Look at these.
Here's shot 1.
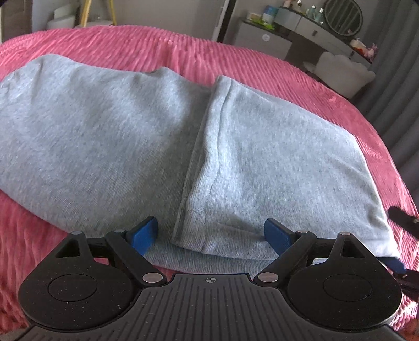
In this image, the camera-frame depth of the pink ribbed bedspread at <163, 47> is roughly 0.366 meters.
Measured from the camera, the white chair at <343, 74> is 1.047 meters away.
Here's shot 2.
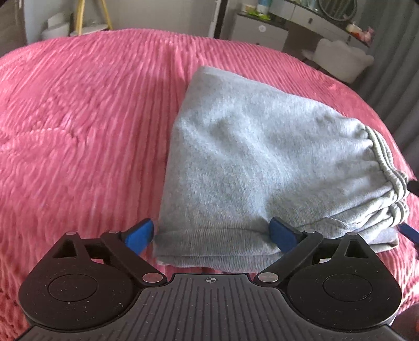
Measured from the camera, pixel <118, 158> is 0.198 meters away.
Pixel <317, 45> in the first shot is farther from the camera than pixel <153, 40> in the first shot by 0.769 meters.
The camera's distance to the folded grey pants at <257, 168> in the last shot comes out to 0.177 meters.
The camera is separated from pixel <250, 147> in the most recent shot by 0.190 meters.
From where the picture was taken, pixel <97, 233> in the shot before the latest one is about 0.130 meters away.
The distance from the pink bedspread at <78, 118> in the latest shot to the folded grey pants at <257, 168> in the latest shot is 0.241 meters.
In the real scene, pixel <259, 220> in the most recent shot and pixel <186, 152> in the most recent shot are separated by 0.087 meters, point to point.
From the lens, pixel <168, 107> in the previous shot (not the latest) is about 0.220 meters away.
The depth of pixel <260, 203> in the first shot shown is 0.190 meters.
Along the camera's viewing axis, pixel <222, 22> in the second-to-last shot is 1.192 meters out.
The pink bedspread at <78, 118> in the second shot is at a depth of 0.218 meters.
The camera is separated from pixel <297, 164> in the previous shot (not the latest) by 0.238 meters.
